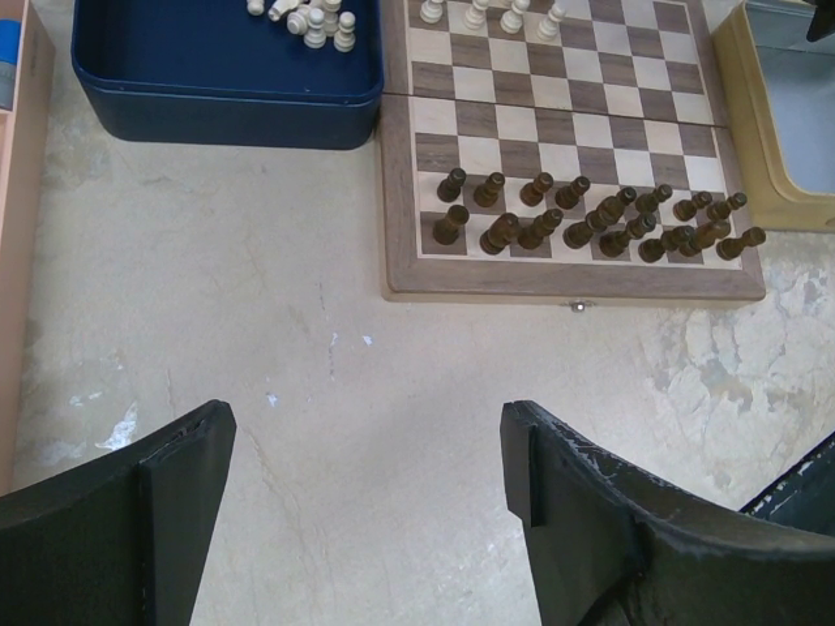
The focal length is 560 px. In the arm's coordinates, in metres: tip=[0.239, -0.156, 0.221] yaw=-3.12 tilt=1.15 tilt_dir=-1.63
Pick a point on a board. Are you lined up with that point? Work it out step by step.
Board: at (493, 107)
Spot straight below the gripper: (323, 462)
Gap right in the picture ≈ 0.107 m
Gap up in the picture ≈ 0.249 m
Picture right, in the arm's axes = (cos(yaw), sin(yaw)) = (cos(-3.12), sin(-3.12)) = (-1.000, -0.022)
Picture up, in the arm's axes = (-sin(yaw), cos(yaw)) = (0.022, -1.000)
Move = gap right × picture right + gap up × picture up = 0.107 × (-1.000, -0.022) + 0.249 × (0.022, -1.000) = (-0.102, -0.251) m
Goal = tip + move = (0.239, -0.156) + (-0.102, -0.251) = (0.137, -0.407) m
Length of the move = √((-0.102)² + (-0.251)²) = 0.271 m
Lined up (within 0.02 m)? 0.271 ≥ 0.02, so no
